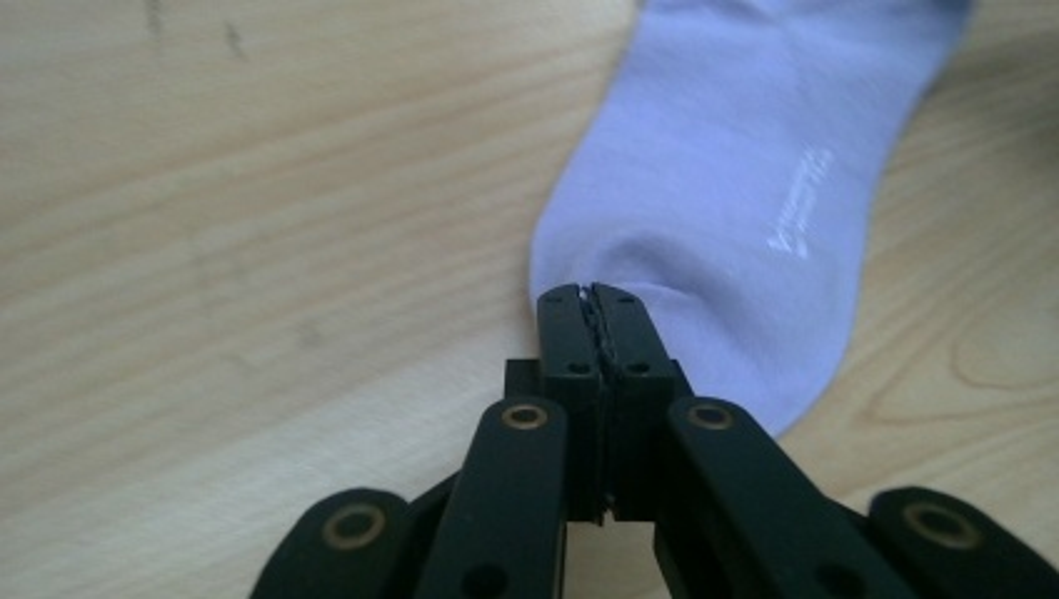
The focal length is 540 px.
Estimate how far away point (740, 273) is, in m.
0.123
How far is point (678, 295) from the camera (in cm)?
12.2
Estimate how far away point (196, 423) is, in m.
0.118
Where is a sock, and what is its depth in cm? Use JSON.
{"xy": [703, 215], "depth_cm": 13.5}
